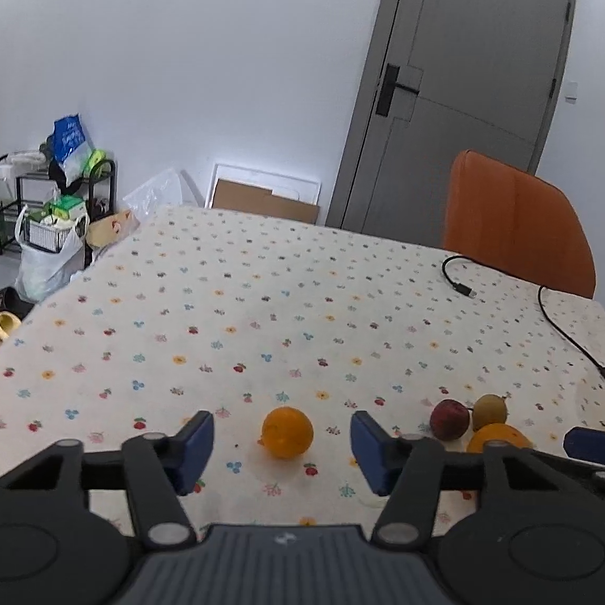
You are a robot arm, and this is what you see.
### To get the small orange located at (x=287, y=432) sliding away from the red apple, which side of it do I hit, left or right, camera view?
Right.

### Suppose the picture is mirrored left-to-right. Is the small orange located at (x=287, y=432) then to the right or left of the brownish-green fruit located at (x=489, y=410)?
Right.

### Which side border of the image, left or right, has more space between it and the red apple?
Left.

